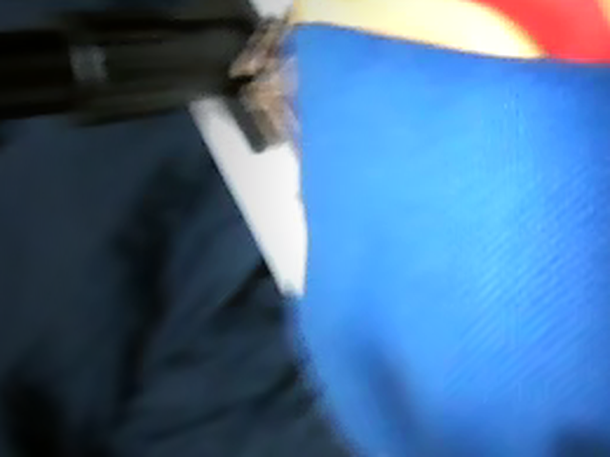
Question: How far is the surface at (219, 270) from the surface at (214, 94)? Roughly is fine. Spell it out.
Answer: nineteen centimetres

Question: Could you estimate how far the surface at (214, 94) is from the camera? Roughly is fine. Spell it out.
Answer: twenty-seven centimetres

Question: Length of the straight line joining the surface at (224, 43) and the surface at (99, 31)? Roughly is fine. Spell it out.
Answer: four centimetres

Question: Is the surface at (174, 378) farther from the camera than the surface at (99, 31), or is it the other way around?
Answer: the surface at (174, 378)

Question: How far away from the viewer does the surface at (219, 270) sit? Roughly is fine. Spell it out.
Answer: forty-four centimetres

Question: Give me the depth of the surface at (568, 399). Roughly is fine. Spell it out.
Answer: eleven centimetres

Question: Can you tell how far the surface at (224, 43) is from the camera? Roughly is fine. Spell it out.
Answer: twenty-six centimetres

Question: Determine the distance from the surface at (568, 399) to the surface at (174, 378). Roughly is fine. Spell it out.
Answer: thirty-six centimetres

